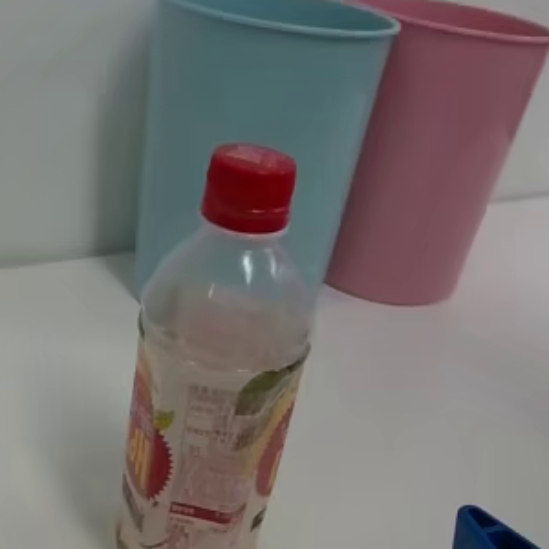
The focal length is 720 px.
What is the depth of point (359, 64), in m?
0.427
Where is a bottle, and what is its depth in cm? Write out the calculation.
Position in the image: (226, 333)
Opposite edges: (135, 369), (295, 388)
Size in the image = sqrt((295 - 135)^2 + (388 - 369)^2) = 161 px
True size: about 6.3 cm
Depth = focal length * true size / size in the image = 720 * 6.3 / 161 = 28.2 cm
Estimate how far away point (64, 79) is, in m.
0.517
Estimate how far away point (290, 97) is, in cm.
42.7
